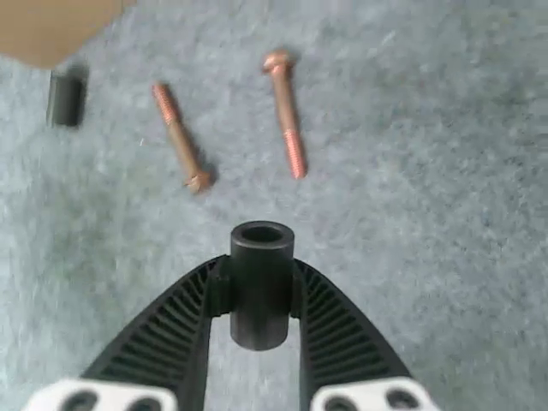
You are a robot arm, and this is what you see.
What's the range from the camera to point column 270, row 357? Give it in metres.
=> About 0.253 m from the camera.
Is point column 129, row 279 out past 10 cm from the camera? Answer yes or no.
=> yes
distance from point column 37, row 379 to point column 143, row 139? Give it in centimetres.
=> approx 19.8 cm
